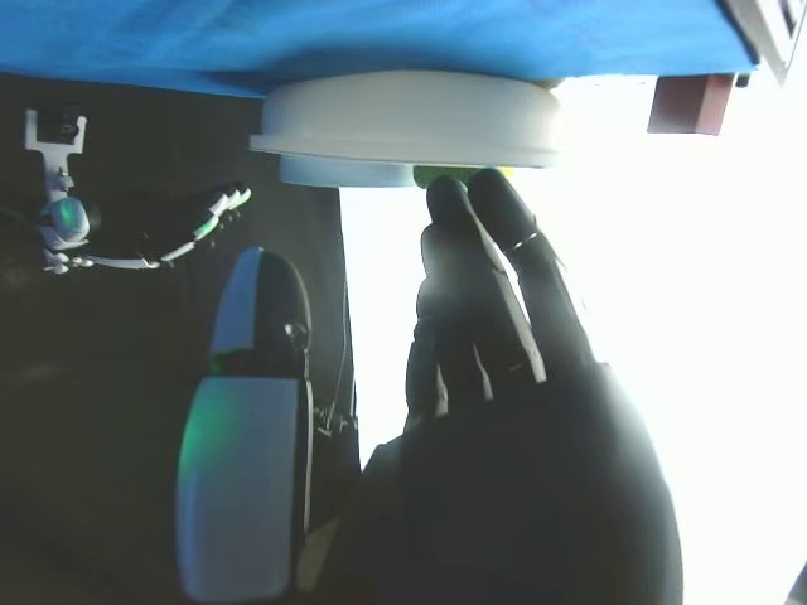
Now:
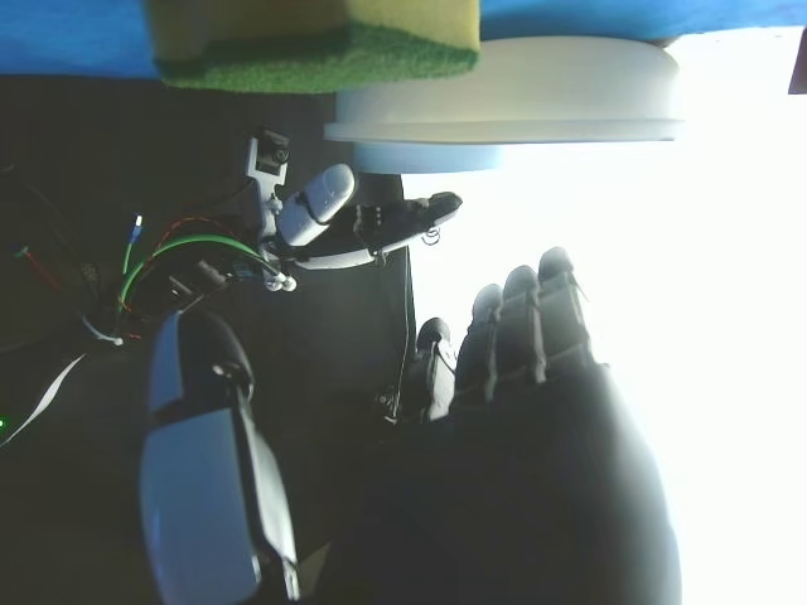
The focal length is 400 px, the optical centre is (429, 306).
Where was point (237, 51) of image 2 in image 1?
moved
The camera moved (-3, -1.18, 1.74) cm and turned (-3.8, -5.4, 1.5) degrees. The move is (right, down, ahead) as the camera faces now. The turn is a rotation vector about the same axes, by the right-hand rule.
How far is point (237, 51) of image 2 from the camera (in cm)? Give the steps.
Match in image 1: it moved, so can't triangulate
Depth by eye ≈ 10.8 cm
